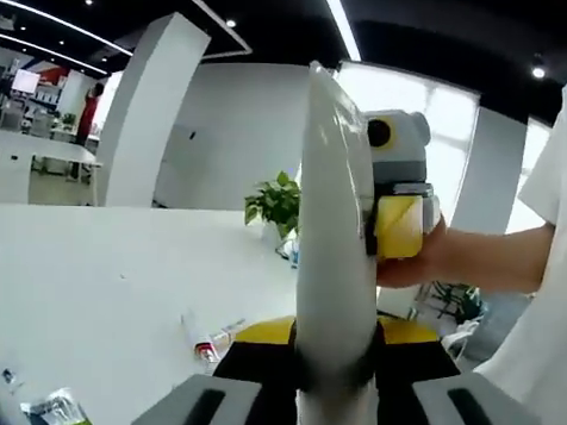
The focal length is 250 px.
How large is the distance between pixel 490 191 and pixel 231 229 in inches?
96.12

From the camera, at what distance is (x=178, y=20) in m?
2.030

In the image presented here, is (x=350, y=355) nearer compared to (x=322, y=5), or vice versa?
(x=350, y=355)

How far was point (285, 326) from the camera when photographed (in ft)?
0.324

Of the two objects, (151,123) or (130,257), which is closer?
(130,257)

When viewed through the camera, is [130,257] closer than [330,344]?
No

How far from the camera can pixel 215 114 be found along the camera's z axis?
10.723 feet

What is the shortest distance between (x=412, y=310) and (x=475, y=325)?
0.860 metres

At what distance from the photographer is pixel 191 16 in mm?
2272

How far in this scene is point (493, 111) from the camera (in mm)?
1865

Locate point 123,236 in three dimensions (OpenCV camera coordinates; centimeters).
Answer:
(-59.9, 9.1, 79.2)

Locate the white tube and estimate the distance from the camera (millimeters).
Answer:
(335, 294), 83 millimeters

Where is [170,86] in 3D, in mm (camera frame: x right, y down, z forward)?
(-1369, -1400, 2444)

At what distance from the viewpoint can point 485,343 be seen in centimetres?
94.3

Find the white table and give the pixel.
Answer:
(95, 294)

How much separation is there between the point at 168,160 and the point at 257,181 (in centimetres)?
163.0

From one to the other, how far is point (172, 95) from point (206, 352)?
2895 millimetres

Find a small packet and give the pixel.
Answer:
(58, 424)

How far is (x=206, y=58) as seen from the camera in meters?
3.441

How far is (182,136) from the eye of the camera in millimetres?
3422
